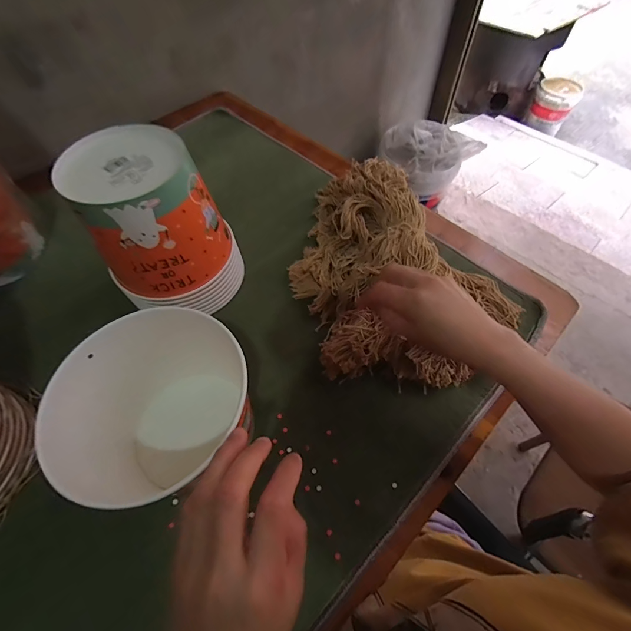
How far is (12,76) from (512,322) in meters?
0.867

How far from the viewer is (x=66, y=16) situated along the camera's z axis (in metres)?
0.561

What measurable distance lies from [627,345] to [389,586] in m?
1.349

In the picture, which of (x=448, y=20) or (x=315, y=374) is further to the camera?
(x=448, y=20)

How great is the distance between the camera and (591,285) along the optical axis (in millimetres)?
1299

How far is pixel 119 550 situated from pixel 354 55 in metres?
1.292

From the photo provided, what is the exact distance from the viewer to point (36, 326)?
47.5cm

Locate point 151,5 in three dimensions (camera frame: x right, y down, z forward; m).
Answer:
(-0.300, -0.567, 0.632)

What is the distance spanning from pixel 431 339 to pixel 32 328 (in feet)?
1.709

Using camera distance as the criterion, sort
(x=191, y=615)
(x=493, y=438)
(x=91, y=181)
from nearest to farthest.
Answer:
(x=191, y=615) < (x=91, y=181) < (x=493, y=438)

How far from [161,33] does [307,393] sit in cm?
74.4

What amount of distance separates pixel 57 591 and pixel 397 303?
48.3cm

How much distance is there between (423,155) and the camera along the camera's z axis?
1.116 meters

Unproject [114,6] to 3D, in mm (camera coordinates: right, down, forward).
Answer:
(-346, -532, 596)

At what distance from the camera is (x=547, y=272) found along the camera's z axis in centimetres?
138.1

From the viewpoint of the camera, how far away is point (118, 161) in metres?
0.364

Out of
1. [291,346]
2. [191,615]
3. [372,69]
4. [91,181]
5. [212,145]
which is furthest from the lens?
[372,69]

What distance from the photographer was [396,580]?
12.15 inches

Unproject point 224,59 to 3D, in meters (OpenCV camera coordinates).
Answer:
(-0.202, -0.571, 0.766)

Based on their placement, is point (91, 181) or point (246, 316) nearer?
point (91, 181)

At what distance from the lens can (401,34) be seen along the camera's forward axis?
1074 mm

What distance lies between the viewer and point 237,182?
62.4 centimetres

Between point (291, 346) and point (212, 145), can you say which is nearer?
point (291, 346)
